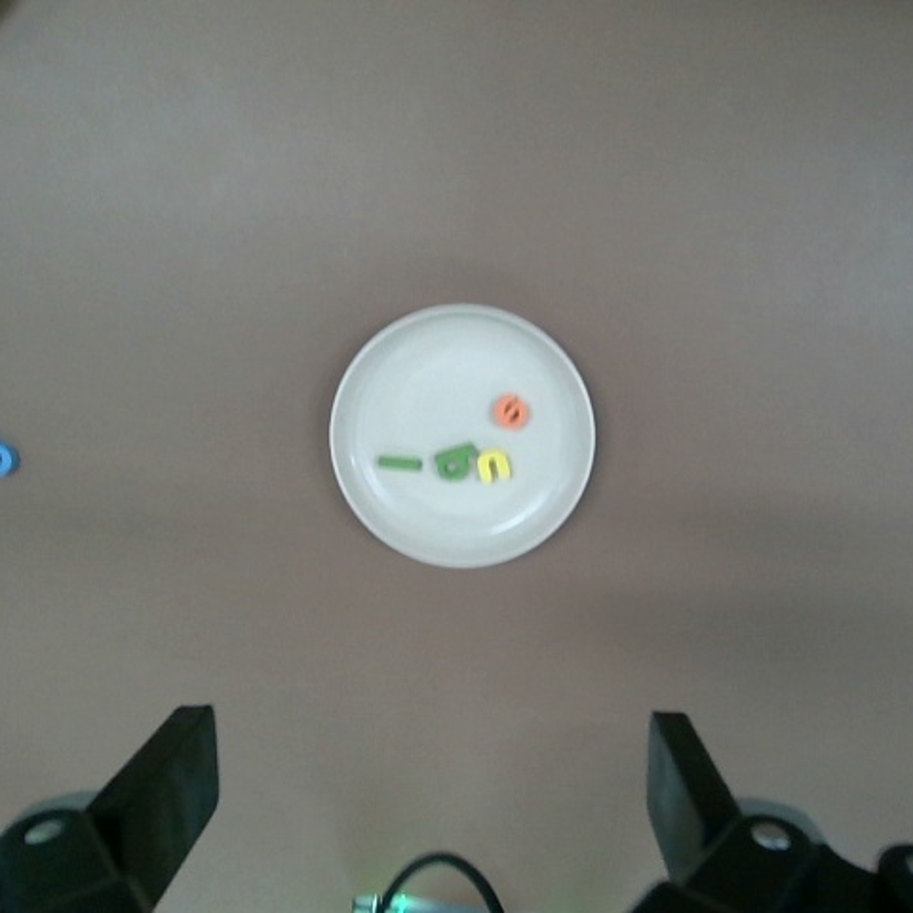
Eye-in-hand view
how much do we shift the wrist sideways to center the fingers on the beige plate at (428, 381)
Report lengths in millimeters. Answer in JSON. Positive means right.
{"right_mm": -30}
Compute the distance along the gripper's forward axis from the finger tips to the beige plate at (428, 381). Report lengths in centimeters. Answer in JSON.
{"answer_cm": 41.1}
